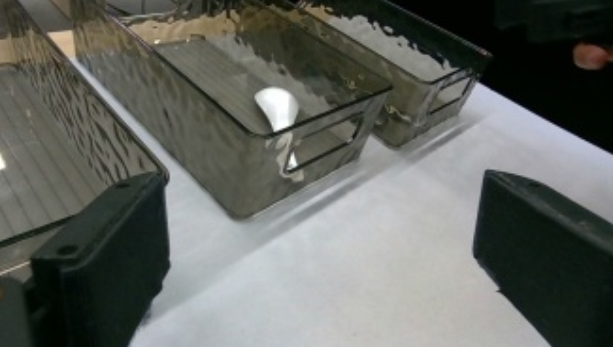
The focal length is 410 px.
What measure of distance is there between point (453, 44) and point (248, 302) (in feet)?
1.27

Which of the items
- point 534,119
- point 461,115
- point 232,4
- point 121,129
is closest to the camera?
point 121,129

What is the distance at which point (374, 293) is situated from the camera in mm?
271

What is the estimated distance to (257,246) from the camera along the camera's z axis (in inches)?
10.86

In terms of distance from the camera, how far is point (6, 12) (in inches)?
12.24

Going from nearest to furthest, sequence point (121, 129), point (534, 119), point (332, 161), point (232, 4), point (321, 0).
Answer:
point (121, 129) < point (332, 161) < point (232, 4) < point (534, 119) < point (321, 0)

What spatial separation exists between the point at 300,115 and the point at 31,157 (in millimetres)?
229

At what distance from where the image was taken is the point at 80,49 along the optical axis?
1.206ft

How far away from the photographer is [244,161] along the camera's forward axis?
0.826 feet

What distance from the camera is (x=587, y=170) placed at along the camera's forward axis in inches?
18.68

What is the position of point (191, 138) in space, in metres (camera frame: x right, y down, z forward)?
(-0.081, -0.025, 0.284)

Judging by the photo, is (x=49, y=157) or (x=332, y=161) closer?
(x=49, y=157)

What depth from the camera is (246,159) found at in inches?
9.84

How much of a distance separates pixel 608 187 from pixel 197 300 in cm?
45.5

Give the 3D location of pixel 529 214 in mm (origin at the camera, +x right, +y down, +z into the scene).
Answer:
(44, 8, 82)

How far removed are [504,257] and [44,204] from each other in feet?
0.86

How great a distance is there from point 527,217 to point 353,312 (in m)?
0.19

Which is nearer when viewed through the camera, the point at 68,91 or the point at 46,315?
the point at 46,315

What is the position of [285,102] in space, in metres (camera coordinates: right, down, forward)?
(-0.019, -0.066, 0.378)

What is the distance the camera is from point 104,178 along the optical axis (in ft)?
0.87

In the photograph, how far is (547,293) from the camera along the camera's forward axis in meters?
0.08

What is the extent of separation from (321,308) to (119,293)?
196mm
